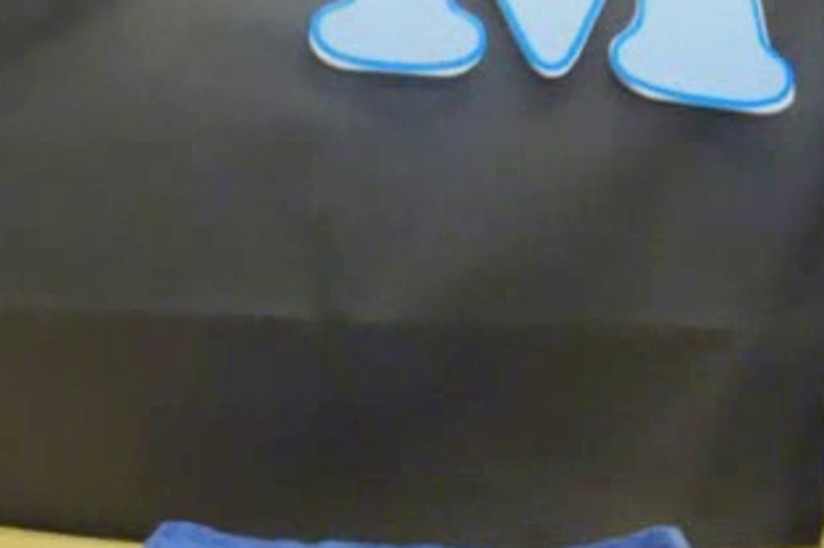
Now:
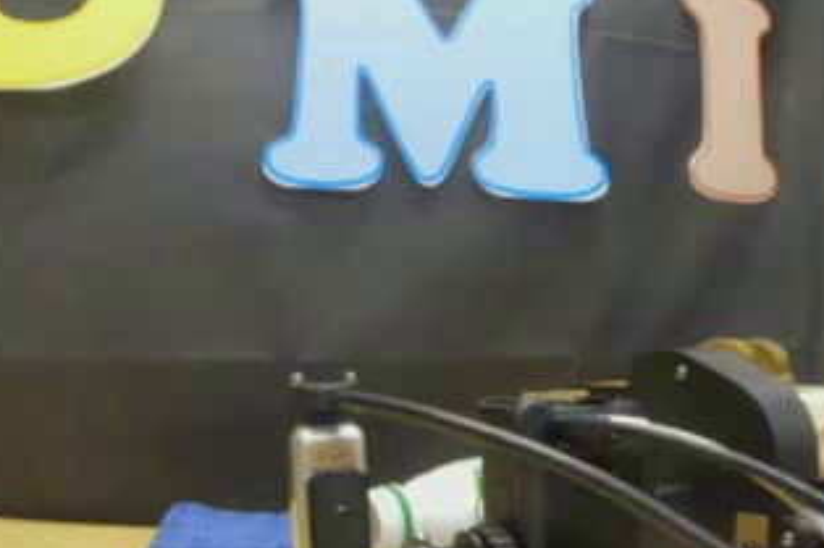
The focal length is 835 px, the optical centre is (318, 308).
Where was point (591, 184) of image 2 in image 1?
[772, 91]
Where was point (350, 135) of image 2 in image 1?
[438, 0]
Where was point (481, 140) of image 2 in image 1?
[622, 18]
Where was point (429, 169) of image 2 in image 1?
[549, 52]
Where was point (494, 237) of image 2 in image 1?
[637, 157]
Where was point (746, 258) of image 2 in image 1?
out of view
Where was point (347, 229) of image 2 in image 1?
[431, 133]
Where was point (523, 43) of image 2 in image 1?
out of view
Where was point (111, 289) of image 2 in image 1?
[88, 214]
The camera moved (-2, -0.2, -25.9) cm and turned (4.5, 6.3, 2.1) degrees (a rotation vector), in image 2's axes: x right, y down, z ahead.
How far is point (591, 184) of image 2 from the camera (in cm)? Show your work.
In image 1: (772, 91)
Lens distortion: too large to triangulate
Depth by eye ~ 88.8 cm
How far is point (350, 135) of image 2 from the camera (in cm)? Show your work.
In image 1: (438, 0)
Lens distortion: too large to triangulate
Depth by eye ~ 85.0 cm
